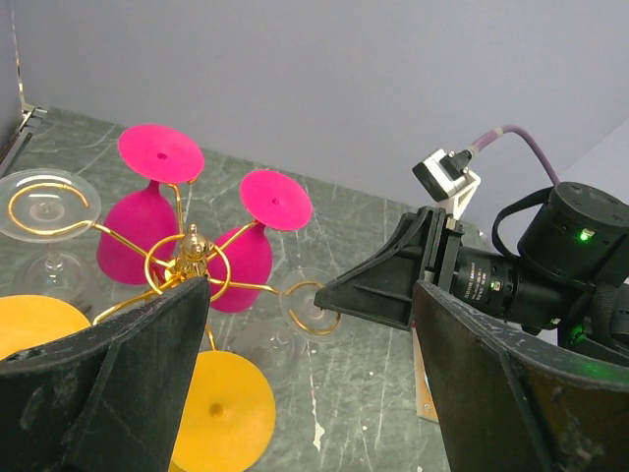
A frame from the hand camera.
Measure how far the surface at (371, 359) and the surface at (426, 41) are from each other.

About 58.5 cm

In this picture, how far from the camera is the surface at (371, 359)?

About 68.7 cm

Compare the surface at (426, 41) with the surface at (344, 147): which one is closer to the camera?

The surface at (426, 41)

